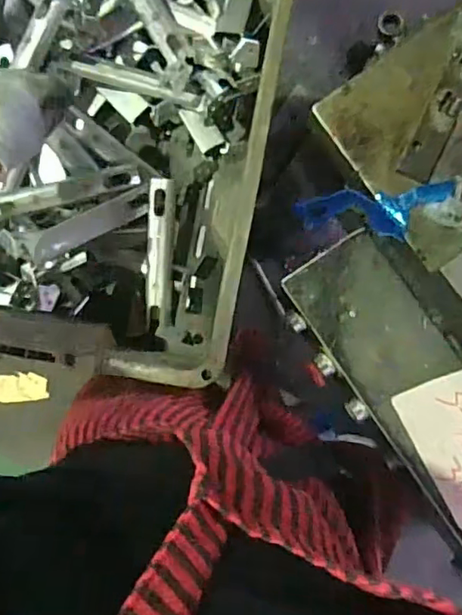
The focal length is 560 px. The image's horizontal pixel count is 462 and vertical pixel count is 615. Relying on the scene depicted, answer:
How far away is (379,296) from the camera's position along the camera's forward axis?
0.57 metres

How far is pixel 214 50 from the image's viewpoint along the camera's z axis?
0.57 m

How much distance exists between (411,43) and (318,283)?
22.8cm

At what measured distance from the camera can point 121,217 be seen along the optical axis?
0.61 metres

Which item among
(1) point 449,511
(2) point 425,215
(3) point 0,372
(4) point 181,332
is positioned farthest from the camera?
(3) point 0,372

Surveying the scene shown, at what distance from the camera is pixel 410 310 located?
56.9 centimetres

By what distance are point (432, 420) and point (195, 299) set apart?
26.9 cm

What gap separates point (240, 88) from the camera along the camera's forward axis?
0.57 metres

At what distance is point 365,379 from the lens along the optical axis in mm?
567

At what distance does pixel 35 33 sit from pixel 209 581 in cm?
54.4

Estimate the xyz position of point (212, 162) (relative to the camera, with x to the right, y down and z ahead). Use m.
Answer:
(-0.022, -0.166, 0.629)

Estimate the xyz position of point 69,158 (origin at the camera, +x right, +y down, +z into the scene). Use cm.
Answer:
(-18.2, -16.8, 60.8)

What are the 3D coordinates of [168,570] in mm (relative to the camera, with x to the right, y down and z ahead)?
(-22, 87, 191)

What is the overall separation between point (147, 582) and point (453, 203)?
0.40m

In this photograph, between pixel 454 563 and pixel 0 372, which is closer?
pixel 454 563

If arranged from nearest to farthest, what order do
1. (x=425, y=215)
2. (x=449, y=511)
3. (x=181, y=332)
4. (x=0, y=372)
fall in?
(x=425, y=215) < (x=449, y=511) < (x=181, y=332) < (x=0, y=372)

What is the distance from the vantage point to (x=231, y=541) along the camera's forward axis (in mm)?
221

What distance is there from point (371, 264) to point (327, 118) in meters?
0.15

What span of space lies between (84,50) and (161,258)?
248mm

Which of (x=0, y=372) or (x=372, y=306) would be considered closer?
(x=372, y=306)

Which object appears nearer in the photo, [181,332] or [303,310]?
[303,310]

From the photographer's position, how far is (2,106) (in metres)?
0.45

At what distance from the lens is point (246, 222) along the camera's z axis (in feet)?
1.62
